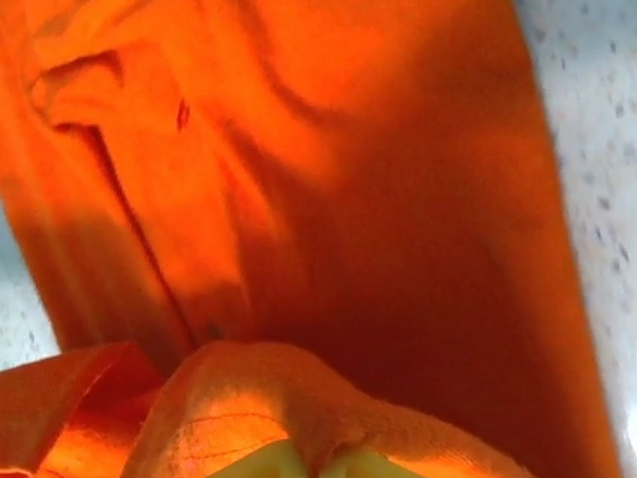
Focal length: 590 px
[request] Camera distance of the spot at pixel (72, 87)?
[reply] 0.208 m.
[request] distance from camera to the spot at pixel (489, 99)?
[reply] 0.149 m.
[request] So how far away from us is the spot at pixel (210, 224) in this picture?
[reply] 0.206 m.
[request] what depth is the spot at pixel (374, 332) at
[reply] 0.182 m.
